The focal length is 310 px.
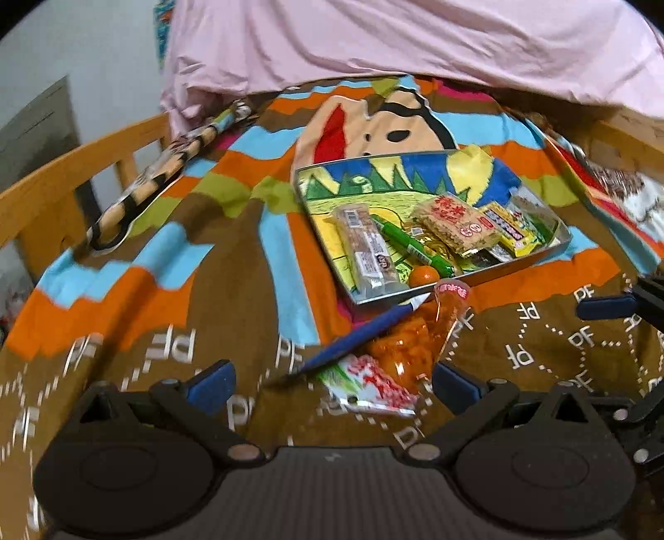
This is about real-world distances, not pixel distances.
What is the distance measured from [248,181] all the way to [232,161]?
0.06m

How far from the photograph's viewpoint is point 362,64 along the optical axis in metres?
0.57

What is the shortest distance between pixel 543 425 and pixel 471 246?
0.30 m

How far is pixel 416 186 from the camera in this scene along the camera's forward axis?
0.45m

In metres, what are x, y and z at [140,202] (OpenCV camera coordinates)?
(-0.264, -0.117, 0.346)

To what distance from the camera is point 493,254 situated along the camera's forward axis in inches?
13.36

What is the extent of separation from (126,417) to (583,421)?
0.426 feet

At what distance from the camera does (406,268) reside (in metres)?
0.35

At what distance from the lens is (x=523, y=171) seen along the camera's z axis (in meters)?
0.48

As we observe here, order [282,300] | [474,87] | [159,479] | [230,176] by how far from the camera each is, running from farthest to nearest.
[474,87], [230,176], [282,300], [159,479]

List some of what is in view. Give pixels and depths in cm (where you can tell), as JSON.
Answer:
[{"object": "striped stick", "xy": [166, 166], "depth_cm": 40.5}, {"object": "small orange ball", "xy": [423, 276], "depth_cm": 30.4}, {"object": "green pen", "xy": [415, 247], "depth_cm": 33.4}, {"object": "pink cloth", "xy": [415, 42], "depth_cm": 53.6}, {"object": "metal tray", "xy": [556, 245], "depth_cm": 33.8}, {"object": "wooden rail", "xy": [62, 175]}]

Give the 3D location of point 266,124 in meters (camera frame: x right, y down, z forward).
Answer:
(-0.127, -0.303, 0.503)

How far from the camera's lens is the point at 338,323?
0.28 metres

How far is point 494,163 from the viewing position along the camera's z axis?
1.515ft

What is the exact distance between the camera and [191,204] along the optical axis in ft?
0.97

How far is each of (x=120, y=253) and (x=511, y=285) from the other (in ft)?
1.50

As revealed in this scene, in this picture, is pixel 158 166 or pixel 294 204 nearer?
pixel 294 204
